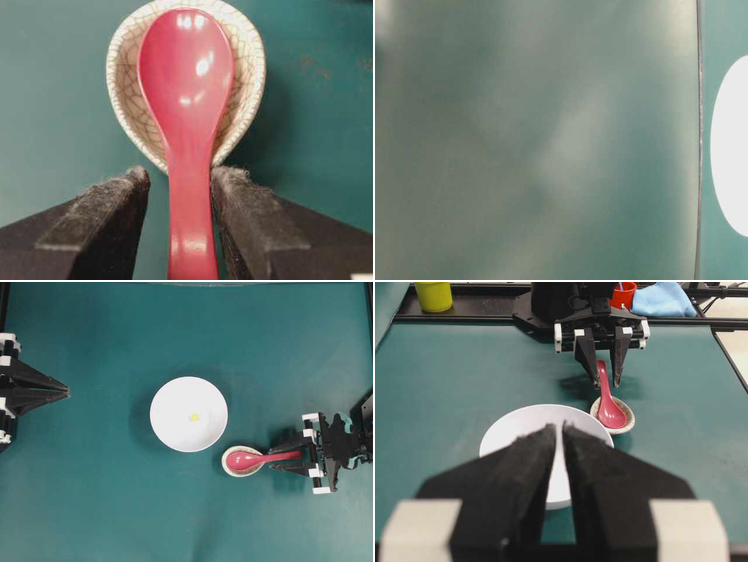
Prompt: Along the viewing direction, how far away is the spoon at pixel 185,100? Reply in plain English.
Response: Roughly 8.0 inches.

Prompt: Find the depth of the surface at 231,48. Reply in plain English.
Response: Estimated at 8.6 inches.

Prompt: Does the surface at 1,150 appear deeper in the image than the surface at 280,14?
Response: no

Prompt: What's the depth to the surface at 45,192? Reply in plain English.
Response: 8.1 inches.

